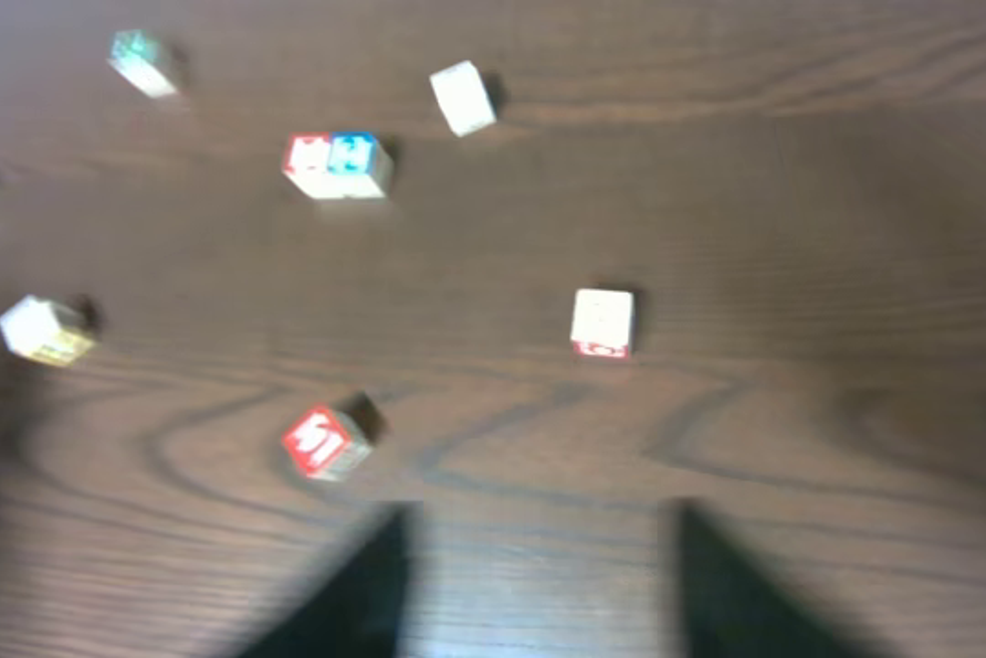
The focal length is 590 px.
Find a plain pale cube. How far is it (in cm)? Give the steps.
Position in the image: (464, 103)
Endpoints: (450, 69), (476, 129)
Size in pixels = sqrt((476 - 450)^2 + (129 - 69)^2) = 65 px
Actual size: about 4.2 cm
Distance from the camera = focal length * actual size / size in pixels = 590 * 4.2 / 65 = 38.1 cm
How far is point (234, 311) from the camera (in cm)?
40.6
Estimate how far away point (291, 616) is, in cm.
6.1
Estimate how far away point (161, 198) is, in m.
0.451
